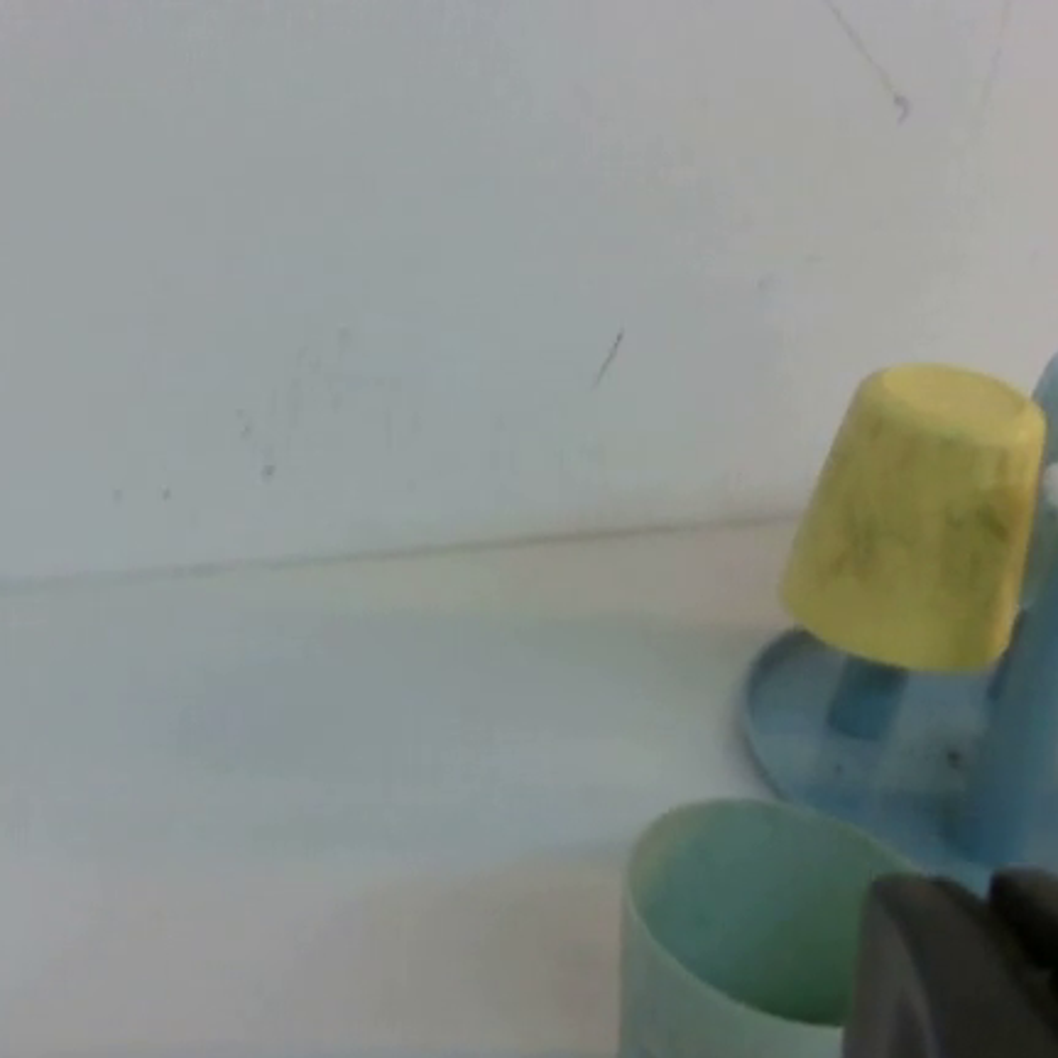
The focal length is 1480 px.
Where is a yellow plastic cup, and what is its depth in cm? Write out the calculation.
Position in the image: (909, 549)
Opposite edges: (882, 663), (956, 368)
Size in the image = sqrt((956 - 882)^2 + (663 - 368)^2) = 304 px
Real size ≈ 9.6 cm
Depth = focal length * real size / size in the image = 1480 * 9.6 / 304 = 46.7 cm
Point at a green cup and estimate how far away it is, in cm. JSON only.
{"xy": [740, 887], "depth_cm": 38.1}
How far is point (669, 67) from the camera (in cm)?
53.1
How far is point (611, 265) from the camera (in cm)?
57.3
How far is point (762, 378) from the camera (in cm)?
63.3
